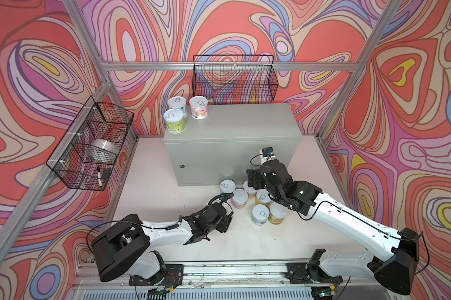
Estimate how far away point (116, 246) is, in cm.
45.5
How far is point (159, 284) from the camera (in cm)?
72.3
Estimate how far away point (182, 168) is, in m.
0.872
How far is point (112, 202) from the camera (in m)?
0.992
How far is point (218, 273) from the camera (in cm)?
76.6
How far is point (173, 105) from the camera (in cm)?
77.2
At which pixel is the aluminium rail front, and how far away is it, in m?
(212, 275), 0.762 m
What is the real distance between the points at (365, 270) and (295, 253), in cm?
35.6
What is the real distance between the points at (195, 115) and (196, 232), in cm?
44.7
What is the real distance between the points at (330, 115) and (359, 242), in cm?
88.0
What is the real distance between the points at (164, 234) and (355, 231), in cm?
46.3
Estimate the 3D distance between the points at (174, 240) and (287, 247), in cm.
51.5
